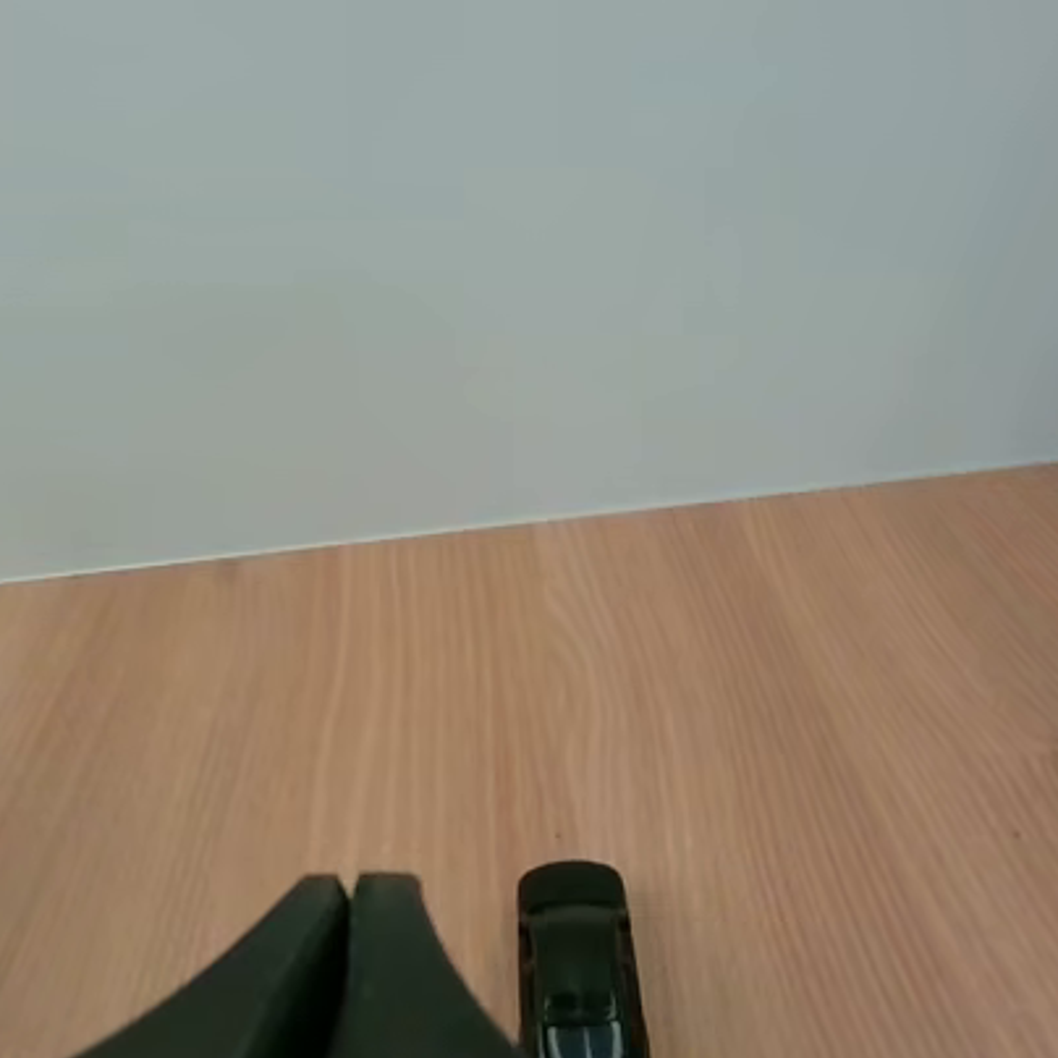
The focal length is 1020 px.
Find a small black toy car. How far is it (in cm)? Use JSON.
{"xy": [582, 983], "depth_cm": 22.9}
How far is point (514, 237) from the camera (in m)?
0.365
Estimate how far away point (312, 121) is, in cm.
34.1
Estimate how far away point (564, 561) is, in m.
0.408
